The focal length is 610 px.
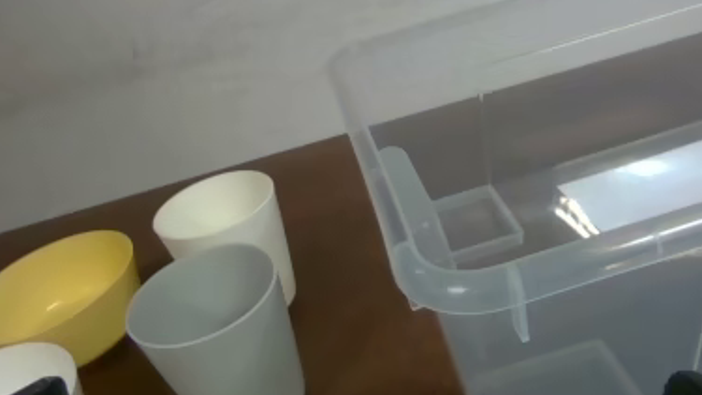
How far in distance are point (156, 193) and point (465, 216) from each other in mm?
340

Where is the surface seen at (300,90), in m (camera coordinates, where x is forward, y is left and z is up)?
(0.607, 0.050, 0.106)

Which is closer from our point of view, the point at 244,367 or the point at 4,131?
the point at 244,367

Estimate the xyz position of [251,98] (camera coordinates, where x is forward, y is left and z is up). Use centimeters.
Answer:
(60.6, 9.8, 9.8)

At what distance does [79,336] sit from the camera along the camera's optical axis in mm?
400

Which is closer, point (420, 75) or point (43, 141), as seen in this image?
point (420, 75)

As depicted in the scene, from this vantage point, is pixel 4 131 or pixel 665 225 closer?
pixel 665 225

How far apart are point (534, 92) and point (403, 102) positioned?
9.5cm

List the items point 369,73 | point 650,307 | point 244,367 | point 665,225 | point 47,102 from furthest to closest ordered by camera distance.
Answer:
point 47,102 → point 369,73 → point 244,367 → point 650,307 → point 665,225

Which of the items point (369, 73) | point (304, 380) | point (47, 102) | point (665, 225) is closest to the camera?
point (665, 225)

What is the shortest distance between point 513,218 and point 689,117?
0.527ft

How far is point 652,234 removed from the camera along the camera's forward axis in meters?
0.17

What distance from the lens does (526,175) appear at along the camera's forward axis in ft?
1.48

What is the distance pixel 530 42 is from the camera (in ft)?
1.32

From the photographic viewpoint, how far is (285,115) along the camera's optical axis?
0.62m

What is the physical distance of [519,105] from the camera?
1.390 ft

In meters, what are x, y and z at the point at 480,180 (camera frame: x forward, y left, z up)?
(0.449, -0.096, 0.013)

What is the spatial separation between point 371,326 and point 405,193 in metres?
0.15

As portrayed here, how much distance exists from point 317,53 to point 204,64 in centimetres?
10.8

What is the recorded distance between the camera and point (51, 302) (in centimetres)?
47.1

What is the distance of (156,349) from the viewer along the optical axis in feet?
0.92

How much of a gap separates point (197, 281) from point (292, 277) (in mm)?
94

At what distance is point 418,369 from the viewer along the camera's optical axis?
0.33m
